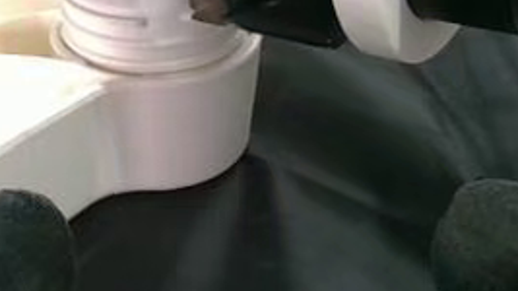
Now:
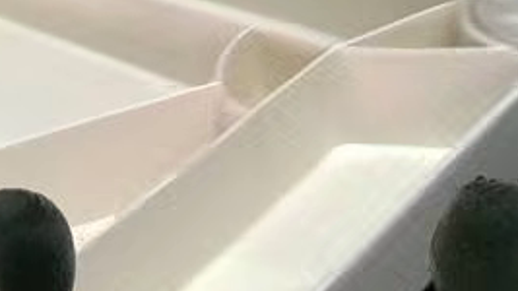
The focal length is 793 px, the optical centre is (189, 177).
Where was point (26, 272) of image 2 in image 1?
on the gripper
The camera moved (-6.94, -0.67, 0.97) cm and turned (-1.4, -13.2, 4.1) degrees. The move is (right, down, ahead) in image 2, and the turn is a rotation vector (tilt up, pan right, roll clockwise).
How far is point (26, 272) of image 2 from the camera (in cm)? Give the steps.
In image 1: it moves with the camera, so can't triangulate
Estimated depth: about 8.6 cm
